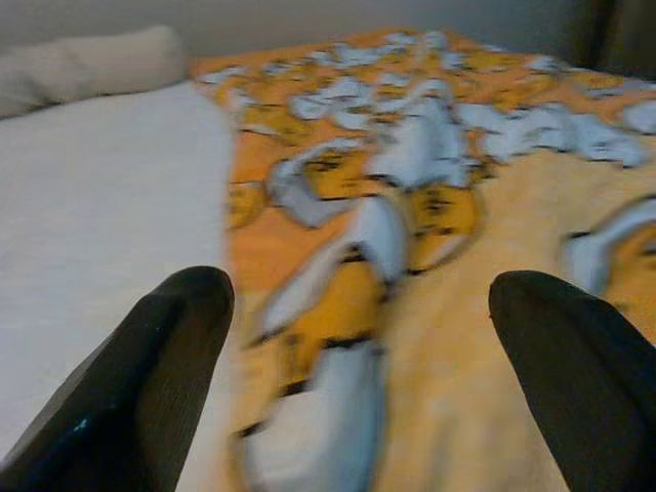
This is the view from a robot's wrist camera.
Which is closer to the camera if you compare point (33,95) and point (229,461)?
point (229,461)

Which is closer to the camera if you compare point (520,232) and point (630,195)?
point (520,232)

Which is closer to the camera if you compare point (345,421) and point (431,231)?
point (345,421)

